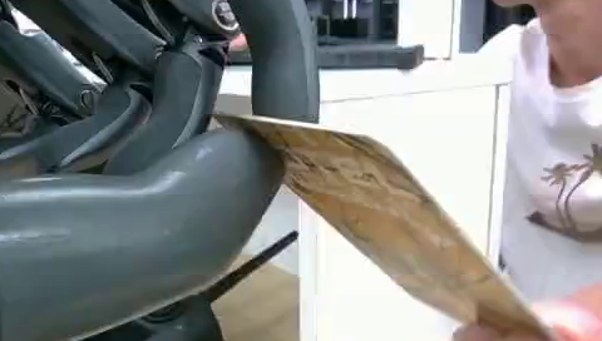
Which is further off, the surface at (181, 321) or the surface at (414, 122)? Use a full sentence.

Comparing the surface at (414, 122) and the surface at (181, 321), the more distant object is the surface at (181, 321).

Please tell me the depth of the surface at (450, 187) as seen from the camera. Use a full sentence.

In this image, the depth of the surface at (450, 187) is roughly 37.7cm.

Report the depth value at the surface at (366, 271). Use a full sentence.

The depth of the surface at (366, 271) is 34.8cm.

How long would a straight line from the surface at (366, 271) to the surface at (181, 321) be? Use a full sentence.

The surface at (181, 321) lies at a distance from the surface at (366, 271) of about 14.9cm.

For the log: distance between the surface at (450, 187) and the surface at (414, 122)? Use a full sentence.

The 3D distance between the surface at (450, 187) and the surface at (414, 122) comes to 6.3cm.

